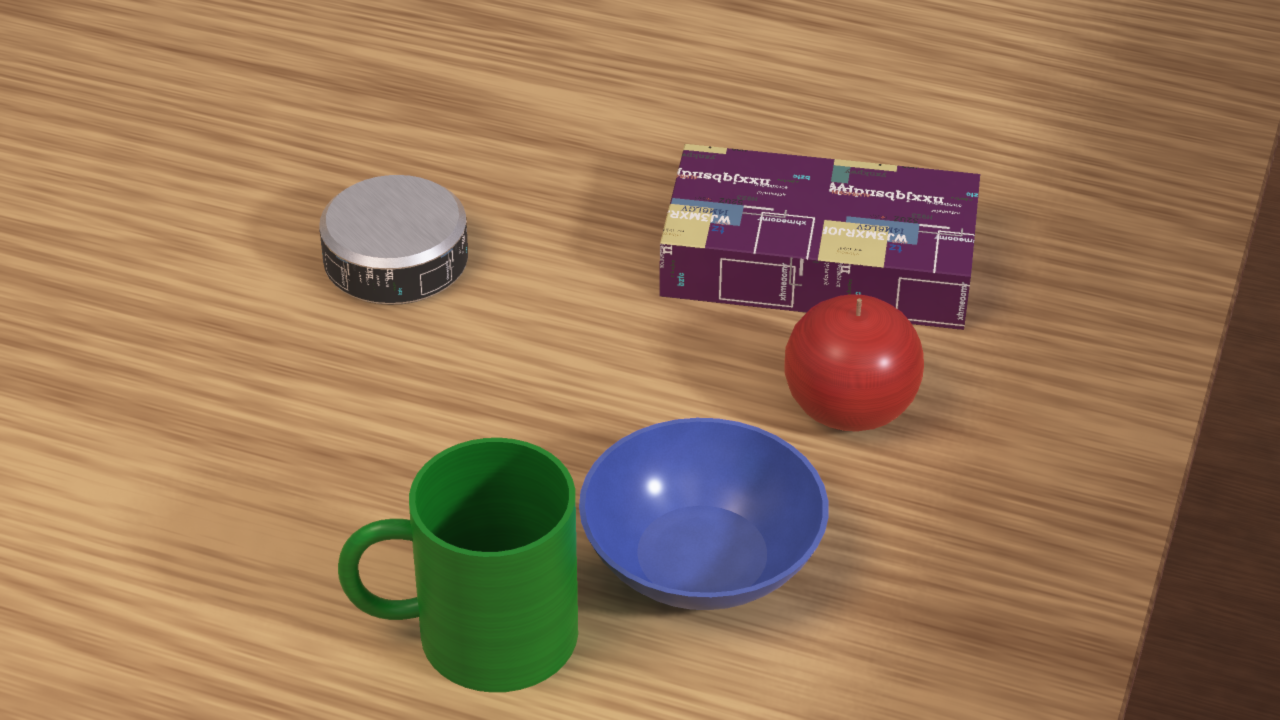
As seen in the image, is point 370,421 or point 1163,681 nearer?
point 370,421

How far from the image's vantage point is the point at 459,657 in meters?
1.135

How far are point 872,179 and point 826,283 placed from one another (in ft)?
0.269

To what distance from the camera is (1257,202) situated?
1.433 metres

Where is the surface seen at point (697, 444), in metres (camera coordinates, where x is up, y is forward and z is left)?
(-0.044, 1.235, -0.030)

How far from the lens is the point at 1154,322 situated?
135.1cm

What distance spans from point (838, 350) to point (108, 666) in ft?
1.331

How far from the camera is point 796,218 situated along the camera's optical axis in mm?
1354

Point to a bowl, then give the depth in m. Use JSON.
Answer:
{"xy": [703, 512], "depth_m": 1.232}

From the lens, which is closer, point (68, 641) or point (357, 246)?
point (68, 641)

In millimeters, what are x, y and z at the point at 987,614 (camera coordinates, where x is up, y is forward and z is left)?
(-128, 1186, -175)

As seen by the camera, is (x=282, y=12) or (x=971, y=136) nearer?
(x=971, y=136)

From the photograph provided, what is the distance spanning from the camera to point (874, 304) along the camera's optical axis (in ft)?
4.128

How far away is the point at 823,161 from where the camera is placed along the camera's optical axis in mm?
1394

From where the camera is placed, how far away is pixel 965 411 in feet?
4.250

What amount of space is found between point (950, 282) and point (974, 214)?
0.185ft

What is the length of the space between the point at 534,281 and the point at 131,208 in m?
0.255

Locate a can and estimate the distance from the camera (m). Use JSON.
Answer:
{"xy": [394, 239], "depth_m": 1.348}

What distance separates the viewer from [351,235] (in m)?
1.351
